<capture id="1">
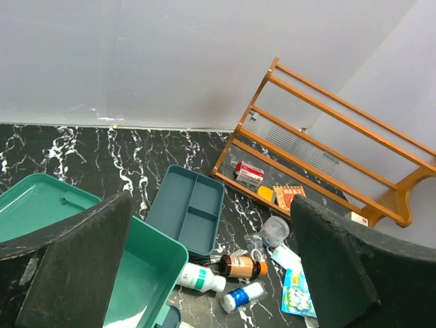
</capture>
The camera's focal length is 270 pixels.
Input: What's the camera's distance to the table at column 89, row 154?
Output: 64.4 centimetres
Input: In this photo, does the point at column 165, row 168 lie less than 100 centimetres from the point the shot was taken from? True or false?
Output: true
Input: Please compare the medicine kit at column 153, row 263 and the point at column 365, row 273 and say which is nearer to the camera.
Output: the point at column 365, row 273
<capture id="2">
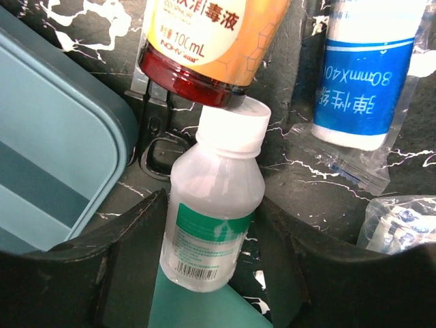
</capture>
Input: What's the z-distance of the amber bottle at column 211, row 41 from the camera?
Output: 8.2 centimetres
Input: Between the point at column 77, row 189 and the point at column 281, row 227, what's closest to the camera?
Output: the point at column 281, row 227
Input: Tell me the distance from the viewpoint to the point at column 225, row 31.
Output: 8.0 centimetres
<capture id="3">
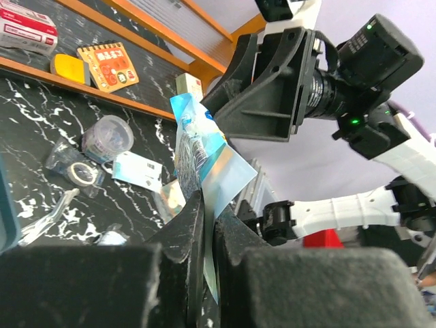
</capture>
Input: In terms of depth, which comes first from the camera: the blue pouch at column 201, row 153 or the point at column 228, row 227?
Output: the point at column 228, row 227
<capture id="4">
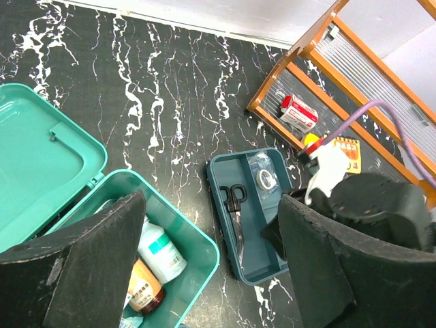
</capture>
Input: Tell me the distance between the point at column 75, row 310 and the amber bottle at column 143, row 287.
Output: 27.9 centimetres
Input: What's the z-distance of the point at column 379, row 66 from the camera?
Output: 50.5 centimetres
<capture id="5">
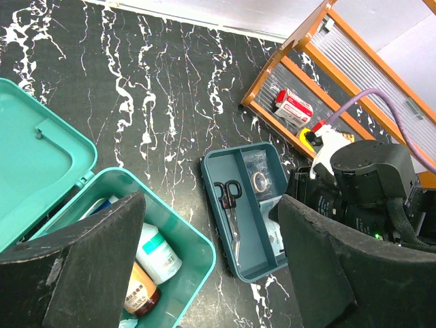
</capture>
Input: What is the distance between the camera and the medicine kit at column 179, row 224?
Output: 30.2 centimetres
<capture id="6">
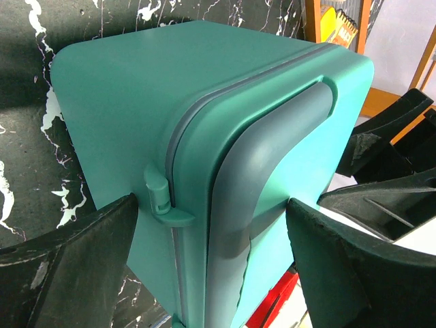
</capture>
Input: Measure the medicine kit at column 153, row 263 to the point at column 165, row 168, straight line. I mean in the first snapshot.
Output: 26.2 centimetres
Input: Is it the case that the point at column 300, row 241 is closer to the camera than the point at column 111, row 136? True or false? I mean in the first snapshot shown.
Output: true
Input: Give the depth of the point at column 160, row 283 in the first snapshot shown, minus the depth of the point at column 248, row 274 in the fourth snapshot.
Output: 6.8 centimetres
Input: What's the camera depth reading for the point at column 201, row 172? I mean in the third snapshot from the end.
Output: 46.3 centimetres
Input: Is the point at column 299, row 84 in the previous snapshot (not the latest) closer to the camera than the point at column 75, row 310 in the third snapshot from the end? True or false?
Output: false
